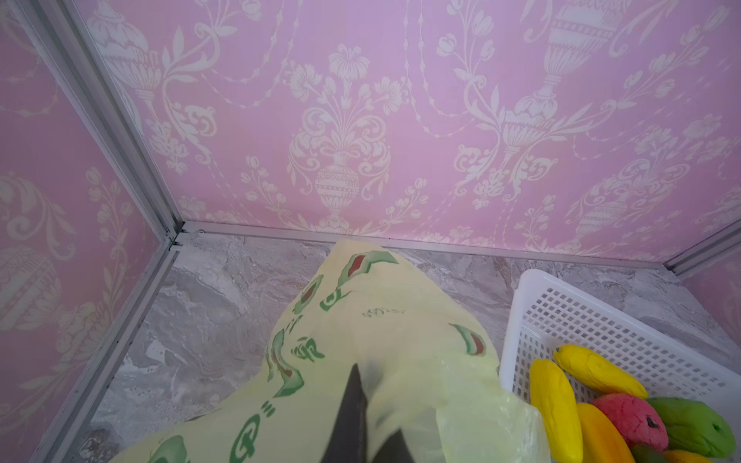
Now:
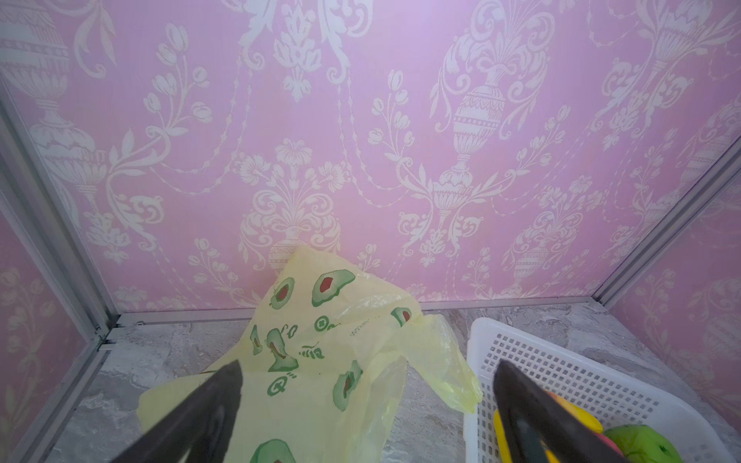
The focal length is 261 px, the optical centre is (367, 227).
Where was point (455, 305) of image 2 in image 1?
[501, 253]
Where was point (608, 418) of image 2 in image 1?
[655, 387]
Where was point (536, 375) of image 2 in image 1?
[582, 334]
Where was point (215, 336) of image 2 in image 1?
[265, 251]
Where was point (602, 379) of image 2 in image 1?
[661, 350]
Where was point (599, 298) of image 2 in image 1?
[672, 267]
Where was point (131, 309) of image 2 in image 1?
[193, 218]
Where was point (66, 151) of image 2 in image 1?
[122, 50]
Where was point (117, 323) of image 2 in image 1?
[182, 229]
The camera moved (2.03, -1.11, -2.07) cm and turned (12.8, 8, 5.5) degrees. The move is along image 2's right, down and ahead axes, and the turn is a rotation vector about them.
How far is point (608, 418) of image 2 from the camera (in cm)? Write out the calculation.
Match in image 1: (655, 387)
Lens distortion: small, but non-square pixels can throw off triangulation
Depth by eye: about 42.9 cm
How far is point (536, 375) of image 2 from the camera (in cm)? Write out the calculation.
Match in image 1: (582, 334)
Lens distortion: small, but non-square pixels can throw off triangulation
Depth by eye: about 45.3 cm
